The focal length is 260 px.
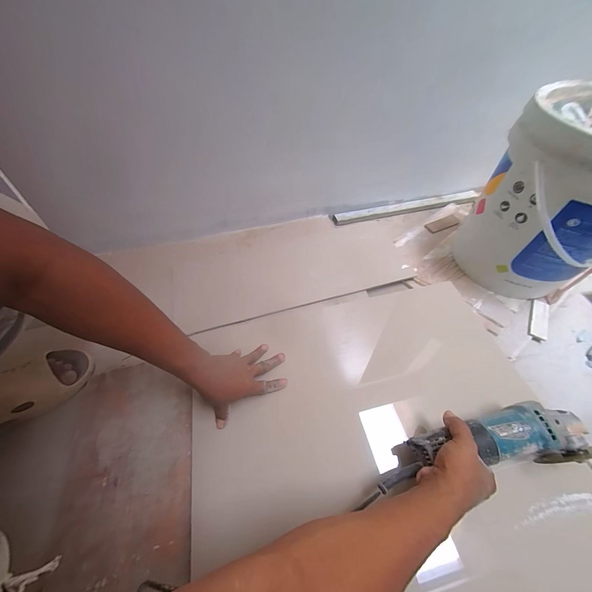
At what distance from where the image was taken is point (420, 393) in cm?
230.8

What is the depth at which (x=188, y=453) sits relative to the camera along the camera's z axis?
0.438 meters

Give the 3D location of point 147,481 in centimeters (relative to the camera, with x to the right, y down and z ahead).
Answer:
(-24.0, 30.0, 42.0)

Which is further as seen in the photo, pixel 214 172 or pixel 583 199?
pixel 214 172

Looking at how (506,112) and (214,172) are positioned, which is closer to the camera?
(214,172)

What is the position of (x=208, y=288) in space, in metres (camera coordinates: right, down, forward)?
(-0.233, -0.019, 0.693)

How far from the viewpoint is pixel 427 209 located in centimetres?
82.7

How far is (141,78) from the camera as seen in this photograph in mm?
355

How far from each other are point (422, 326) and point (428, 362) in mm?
307

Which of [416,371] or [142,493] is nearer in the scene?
[142,493]

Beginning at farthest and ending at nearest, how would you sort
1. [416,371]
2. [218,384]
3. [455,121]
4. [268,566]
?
[416,371] > [455,121] > [218,384] > [268,566]

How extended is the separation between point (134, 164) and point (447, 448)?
0.707 meters

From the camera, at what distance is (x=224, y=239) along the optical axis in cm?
75.7

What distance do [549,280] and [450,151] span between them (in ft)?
1.540

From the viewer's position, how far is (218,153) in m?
0.547

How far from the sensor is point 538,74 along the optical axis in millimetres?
660

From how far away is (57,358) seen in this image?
1.710 feet

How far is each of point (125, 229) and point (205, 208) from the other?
201 millimetres

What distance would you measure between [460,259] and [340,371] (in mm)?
1526

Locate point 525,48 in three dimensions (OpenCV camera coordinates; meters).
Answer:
(0.549, -0.594, 0.621)

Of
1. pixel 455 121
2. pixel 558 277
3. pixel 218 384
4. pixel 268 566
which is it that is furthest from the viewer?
pixel 455 121

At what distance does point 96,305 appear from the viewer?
260mm

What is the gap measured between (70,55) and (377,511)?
656 millimetres
